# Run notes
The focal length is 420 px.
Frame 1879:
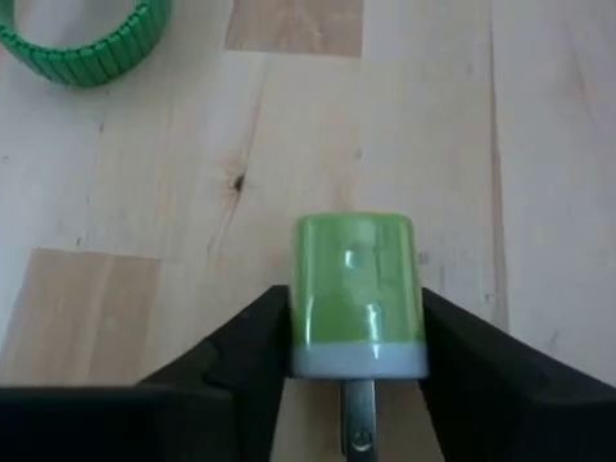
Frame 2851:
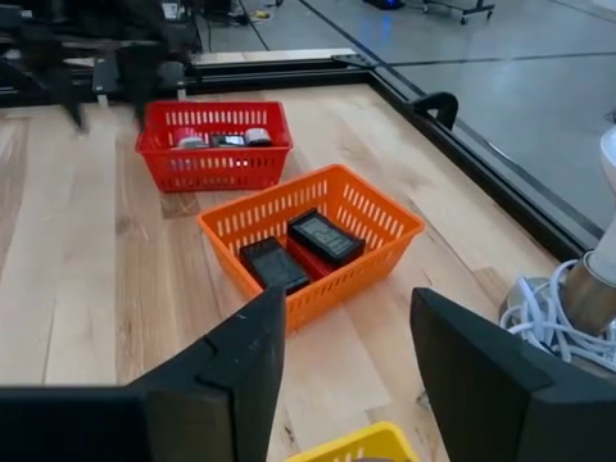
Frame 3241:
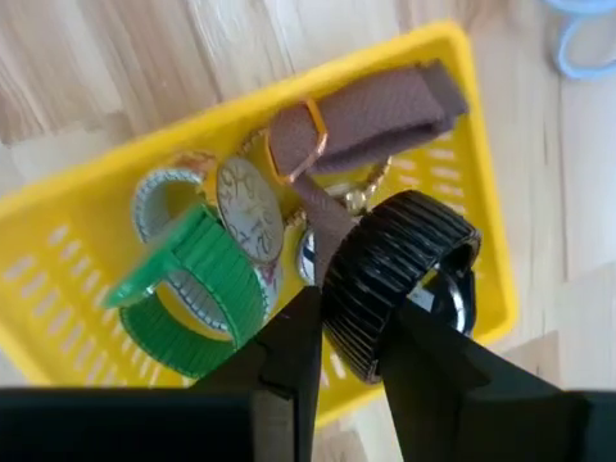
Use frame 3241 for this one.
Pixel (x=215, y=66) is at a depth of 0.16 metres.
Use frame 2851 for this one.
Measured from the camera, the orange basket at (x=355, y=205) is 0.40 metres away.
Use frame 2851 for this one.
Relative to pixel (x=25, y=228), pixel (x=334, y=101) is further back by 0.27 metres.
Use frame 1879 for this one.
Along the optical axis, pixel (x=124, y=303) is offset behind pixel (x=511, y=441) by 0.05 metres.
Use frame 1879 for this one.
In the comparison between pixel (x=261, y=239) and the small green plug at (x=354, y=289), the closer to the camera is the small green plug at (x=354, y=289).
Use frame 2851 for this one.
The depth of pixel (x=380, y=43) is 3.63 metres.
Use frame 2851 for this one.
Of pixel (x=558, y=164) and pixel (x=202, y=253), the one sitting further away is pixel (x=558, y=164).
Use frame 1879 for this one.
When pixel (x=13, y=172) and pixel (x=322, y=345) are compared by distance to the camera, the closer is pixel (x=322, y=345).
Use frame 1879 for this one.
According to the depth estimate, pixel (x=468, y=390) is 0.07 metres from the camera.
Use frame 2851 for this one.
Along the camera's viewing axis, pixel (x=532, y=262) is 0.41 metres out.
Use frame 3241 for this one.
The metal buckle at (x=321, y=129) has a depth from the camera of 0.11 metres.
